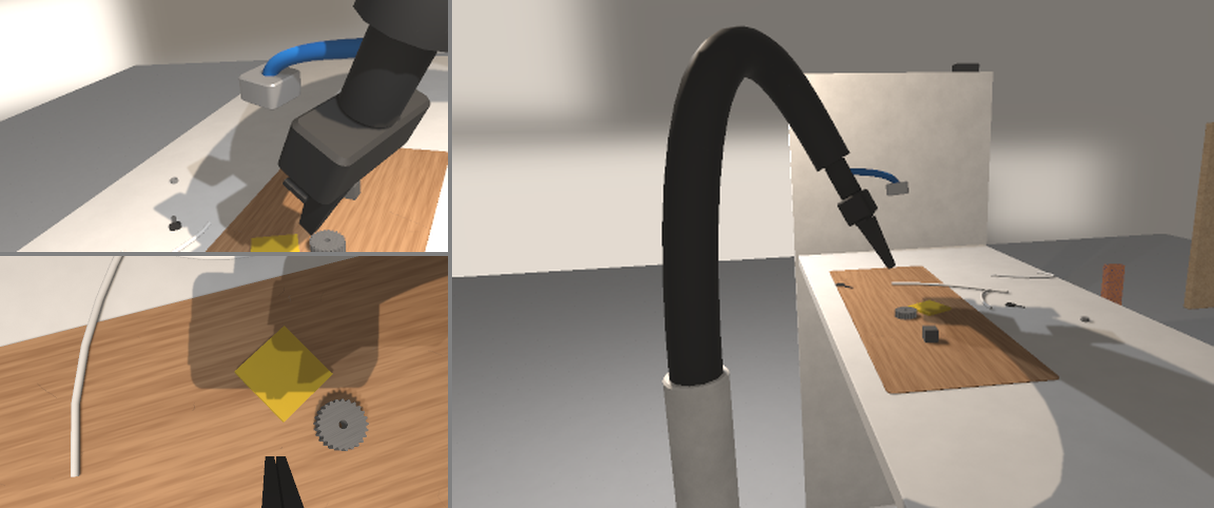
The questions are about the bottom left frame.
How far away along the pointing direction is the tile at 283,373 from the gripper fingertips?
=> Estimated 10.1 cm.
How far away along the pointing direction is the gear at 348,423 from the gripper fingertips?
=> Estimated 7.6 cm.
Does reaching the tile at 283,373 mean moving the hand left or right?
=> Right, that's it.
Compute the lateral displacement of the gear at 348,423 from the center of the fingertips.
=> From here, 6.4 cm right.
